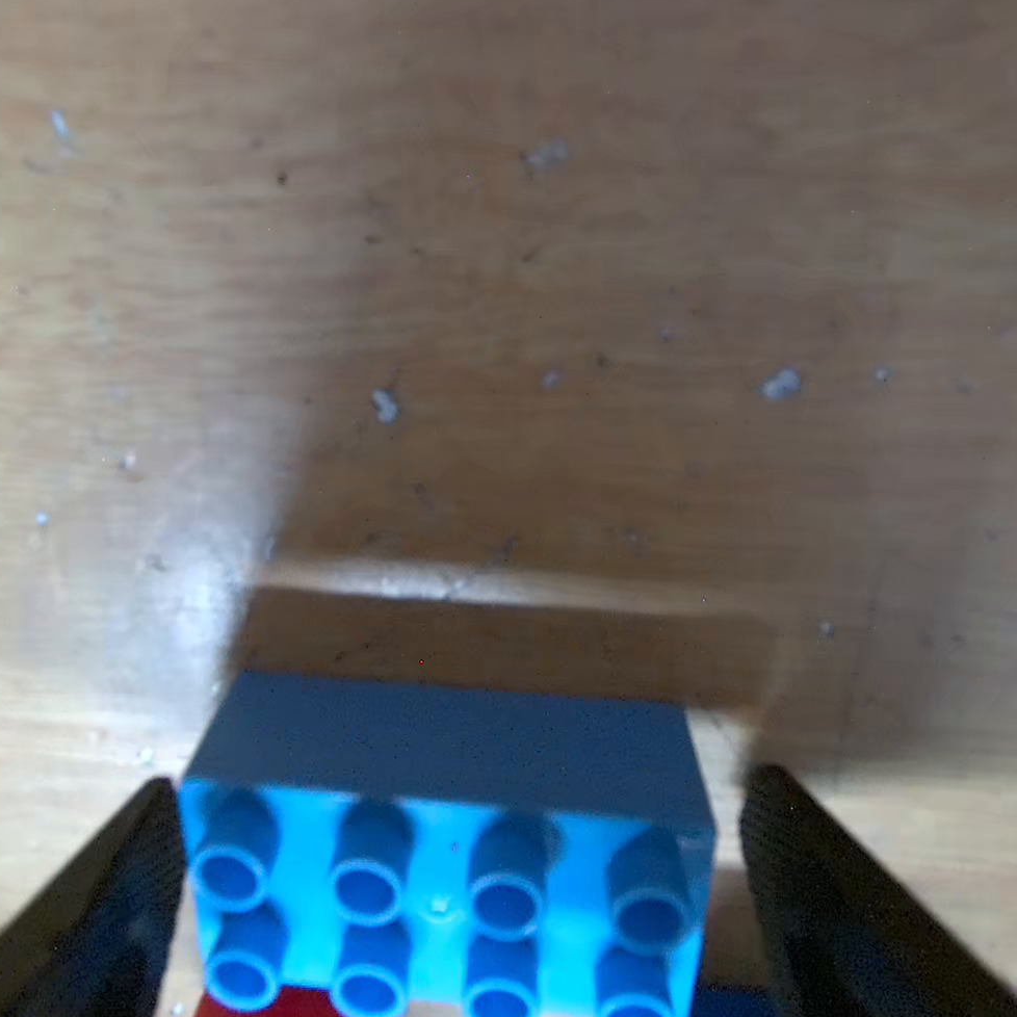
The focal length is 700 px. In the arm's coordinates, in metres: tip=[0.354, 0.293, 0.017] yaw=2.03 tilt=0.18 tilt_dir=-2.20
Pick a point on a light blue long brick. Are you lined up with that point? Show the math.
Light blue long brick: pixel (451, 897)
Where the gripper would land: (449, 813)
Offset right in the image ≈ 0.001 m
Offset up in the image ≈ 0.000 m
Image right, in the arm's axes = (cos(yaw), sin(yaw)) = (cos(2.03), sin(2.03)) = (-0.443, 0.896)
Image up, in the arm's axes = (-sin(yaw), cos(yaw)) = (-0.896, -0.443)
Move = offset right × image right + offset up × image up = 0.001 × (-0.443, 0.896) + 0.000 × (-0.896, -0.443) = (0.000, 0.001) m
New position = tip + move = (0.354, 0.293) + (0.000, 0.001) = (0.354, 0.294) m
Length of the move = √(0.000² + 0.001²) = 0.001 m
Lined up (within 0.02 m)? 0.001 < 0.02, so yes
